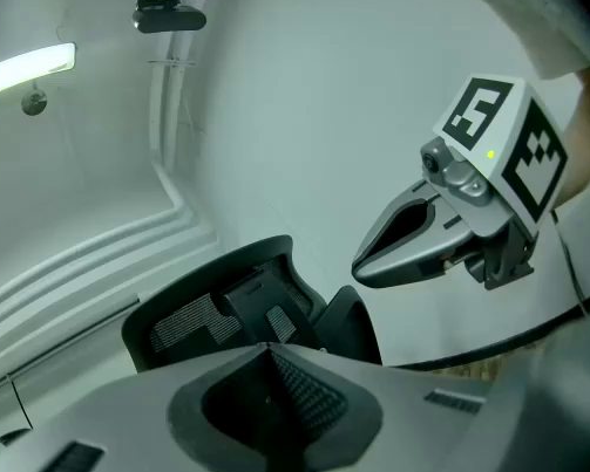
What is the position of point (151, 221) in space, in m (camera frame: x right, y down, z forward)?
(-1.015, -0.127, 1.026)

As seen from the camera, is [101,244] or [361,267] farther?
[101,244]

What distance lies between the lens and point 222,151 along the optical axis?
1397mm

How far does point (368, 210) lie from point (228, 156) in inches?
46.34

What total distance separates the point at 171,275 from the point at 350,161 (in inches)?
68.34

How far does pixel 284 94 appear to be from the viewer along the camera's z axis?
94.2 centimetres

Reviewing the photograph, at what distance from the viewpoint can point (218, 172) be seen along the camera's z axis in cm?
150.4

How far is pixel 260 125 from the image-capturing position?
111.9cm

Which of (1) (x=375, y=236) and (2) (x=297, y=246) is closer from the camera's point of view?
(1) (x=375, y=236)

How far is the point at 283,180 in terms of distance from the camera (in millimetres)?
1183

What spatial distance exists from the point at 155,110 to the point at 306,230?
1618 mm

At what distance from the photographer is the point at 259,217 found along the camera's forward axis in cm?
140.6

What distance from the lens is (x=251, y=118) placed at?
1.13m

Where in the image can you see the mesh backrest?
[230, 306]

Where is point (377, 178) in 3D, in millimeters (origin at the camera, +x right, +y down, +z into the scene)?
(409, -287, 854)

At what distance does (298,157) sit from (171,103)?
124.5 centimetres

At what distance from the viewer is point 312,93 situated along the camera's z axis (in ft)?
2.81

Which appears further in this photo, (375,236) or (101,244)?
(101,244)
